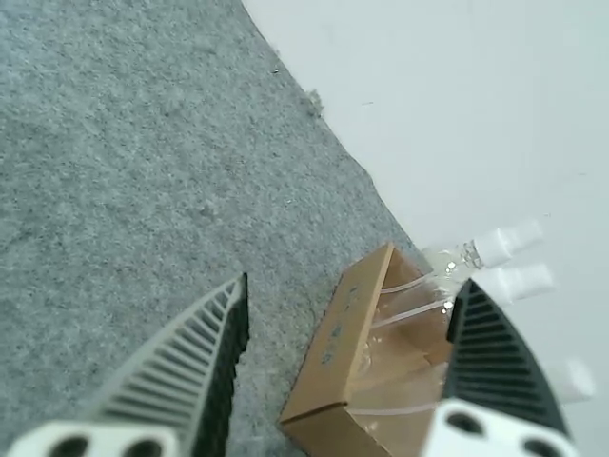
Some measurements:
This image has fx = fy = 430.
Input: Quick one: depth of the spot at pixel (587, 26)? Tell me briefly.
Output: About 36 centimeters.
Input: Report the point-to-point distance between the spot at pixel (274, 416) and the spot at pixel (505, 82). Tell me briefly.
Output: Somewhere around 36 centimeters.
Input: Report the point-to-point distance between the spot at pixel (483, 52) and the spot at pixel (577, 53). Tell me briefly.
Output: Around 8 centimeters.
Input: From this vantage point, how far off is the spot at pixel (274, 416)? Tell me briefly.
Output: Close to 22 centimeters.
